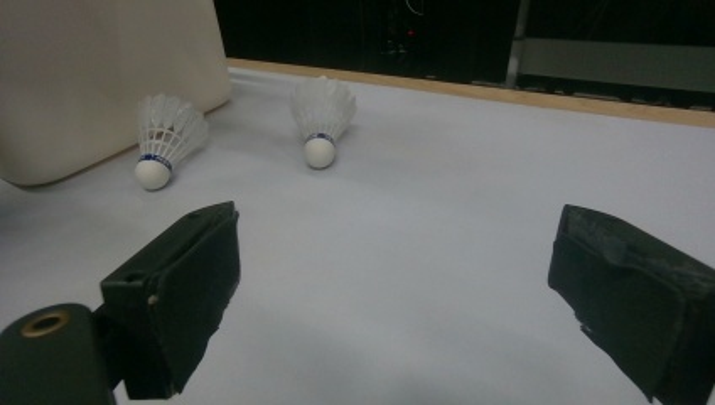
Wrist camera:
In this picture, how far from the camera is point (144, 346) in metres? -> 0.061 meters
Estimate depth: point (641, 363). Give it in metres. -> 0.062 meters
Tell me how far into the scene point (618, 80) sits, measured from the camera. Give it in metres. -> 1.494 meters
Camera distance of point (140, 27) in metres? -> 0.332 meters
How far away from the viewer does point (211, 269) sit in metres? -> 0.076 meters
